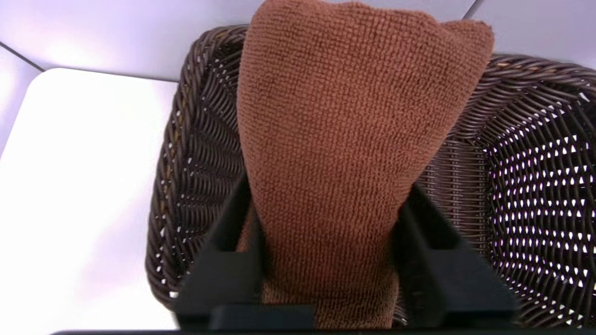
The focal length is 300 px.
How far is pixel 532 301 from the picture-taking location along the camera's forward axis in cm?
21.9

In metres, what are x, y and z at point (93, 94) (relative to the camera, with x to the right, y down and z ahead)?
(-0.222, -0.081, 0.323)

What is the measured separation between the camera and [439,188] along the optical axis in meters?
0.286

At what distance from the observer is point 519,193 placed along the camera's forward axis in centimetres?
25.1

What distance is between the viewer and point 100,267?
0.280 m

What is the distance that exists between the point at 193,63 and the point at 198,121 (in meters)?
0.041

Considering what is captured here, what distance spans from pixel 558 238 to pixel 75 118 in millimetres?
451

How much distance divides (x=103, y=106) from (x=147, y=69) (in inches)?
2.60

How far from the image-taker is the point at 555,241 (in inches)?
8.55

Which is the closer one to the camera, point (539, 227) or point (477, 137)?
point (539, 227)

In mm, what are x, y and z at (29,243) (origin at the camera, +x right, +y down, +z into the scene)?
(-258, 71, 285)

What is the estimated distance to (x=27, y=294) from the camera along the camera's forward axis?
274mm

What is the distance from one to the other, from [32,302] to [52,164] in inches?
5.19

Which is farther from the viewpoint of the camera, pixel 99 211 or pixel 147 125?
pixel 147 125

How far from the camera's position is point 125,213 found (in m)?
0.292

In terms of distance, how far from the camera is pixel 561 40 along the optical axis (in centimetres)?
19.2

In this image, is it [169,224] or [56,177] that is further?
[56,177]

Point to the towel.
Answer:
(344, 116)
